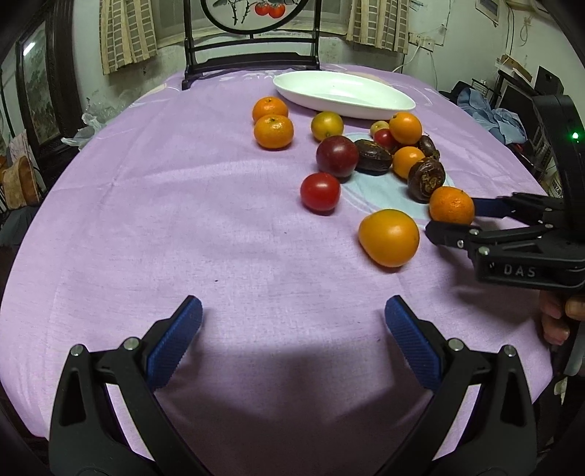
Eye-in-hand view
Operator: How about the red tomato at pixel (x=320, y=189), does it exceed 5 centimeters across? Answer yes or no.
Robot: no
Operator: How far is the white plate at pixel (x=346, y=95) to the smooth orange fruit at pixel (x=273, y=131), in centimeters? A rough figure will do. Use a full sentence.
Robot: The 3D distance between the white plate at pixel (x=346, y=95) and the smooth orange fruit at pixel (x=273, y=131) comes to 26 centimeters.
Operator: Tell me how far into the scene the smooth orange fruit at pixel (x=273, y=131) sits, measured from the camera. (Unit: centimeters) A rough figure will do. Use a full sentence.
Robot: The smooth orange fruit at pixel (x=273, y=131) has a depth from the camera of 21 centimeters.
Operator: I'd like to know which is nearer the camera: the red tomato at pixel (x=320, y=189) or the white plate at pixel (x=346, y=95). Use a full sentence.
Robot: The nearer to the camera, of the red tomato at pixel (x=320, y=189) and the white plate at pixel (x=346, y=95), is the red tomato.
